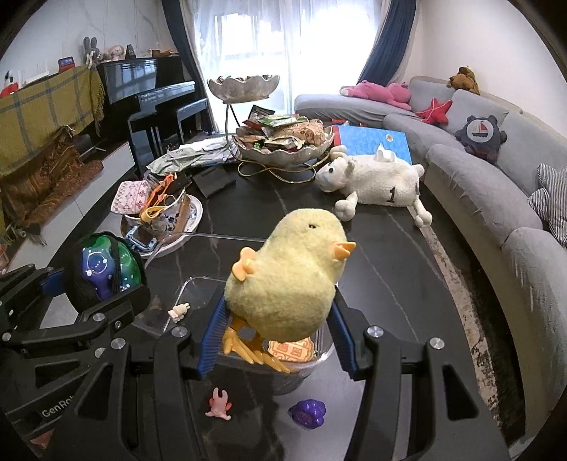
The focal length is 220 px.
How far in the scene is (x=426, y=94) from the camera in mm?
1475

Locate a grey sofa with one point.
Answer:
(478, 170)

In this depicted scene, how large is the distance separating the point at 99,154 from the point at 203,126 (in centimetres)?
153.2

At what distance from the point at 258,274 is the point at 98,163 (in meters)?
1.519

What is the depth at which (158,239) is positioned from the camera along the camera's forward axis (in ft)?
1.229

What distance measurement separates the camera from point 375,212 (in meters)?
0.461

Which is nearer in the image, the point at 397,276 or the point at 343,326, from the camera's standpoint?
the point at 343,326

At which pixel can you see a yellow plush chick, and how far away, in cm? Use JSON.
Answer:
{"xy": [287, 277], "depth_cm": 9.0}

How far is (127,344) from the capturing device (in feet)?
0.205

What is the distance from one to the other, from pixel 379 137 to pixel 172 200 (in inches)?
23.34

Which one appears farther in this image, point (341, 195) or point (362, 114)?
point (362, 114)

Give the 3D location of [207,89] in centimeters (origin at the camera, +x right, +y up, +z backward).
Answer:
(-82.9, 167.5, -209.0)

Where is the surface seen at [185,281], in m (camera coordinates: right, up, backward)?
(-0.154, -0.084, -0.336)

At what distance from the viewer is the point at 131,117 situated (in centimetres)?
123.3

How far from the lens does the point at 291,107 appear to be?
2319 mm

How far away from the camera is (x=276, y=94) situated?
7.294ft

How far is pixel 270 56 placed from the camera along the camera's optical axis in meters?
1.912

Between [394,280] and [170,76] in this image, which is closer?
[394,280]

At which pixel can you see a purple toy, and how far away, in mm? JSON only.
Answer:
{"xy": [307, 413], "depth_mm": 164}

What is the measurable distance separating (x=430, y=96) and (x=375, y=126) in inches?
31.33
